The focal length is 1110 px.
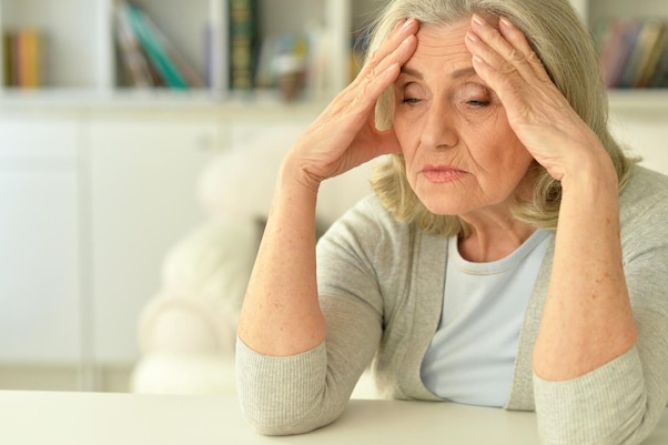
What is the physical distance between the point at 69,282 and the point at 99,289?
11 cm

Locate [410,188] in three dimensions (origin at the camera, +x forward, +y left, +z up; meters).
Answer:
(1.47, -0.10, 0.05)

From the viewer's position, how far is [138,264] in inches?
160

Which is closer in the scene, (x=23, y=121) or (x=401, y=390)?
(x=401, y=390)

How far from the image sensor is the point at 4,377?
13.7 ft

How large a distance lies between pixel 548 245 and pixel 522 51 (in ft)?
0.90

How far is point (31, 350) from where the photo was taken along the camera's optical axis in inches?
162

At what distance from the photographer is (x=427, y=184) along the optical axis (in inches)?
52.2

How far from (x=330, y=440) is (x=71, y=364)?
3.09 meters

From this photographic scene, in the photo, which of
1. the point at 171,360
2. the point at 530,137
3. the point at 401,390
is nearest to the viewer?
the point at 530,137

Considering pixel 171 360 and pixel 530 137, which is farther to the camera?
pixel 171 360

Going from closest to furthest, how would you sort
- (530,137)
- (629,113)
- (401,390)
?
1. (530,137)
2. (401,390)
3. (629,113)

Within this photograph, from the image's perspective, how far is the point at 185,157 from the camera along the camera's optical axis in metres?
4.00

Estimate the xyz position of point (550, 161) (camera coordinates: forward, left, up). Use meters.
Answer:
(1.19, -0.23, 0.07)

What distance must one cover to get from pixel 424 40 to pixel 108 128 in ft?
9.34

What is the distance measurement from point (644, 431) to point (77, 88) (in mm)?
3642

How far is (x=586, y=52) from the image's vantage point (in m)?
1.33

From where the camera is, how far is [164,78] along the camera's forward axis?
13.8 ft

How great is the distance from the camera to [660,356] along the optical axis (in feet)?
3.87

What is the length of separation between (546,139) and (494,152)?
12cm

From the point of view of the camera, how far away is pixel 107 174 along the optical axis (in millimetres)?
4039

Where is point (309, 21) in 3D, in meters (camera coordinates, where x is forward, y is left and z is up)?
(4.38, 0.10, 0.79)
